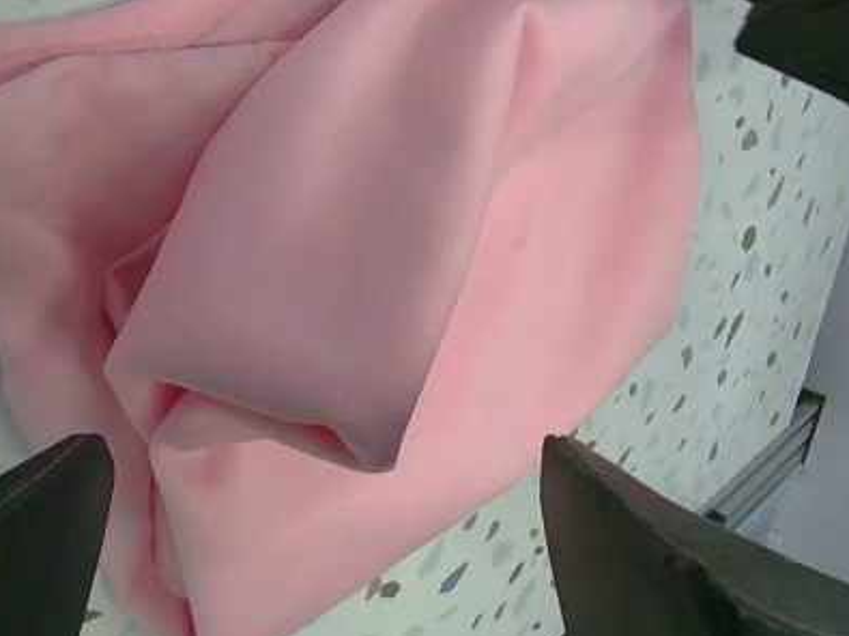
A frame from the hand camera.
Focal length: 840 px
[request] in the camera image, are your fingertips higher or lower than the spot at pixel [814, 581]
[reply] Higher.
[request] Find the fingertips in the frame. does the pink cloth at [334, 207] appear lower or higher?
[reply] Higher.
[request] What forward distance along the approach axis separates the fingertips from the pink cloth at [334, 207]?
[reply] About 0.054 m.
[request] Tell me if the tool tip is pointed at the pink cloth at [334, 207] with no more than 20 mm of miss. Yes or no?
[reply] Yes.
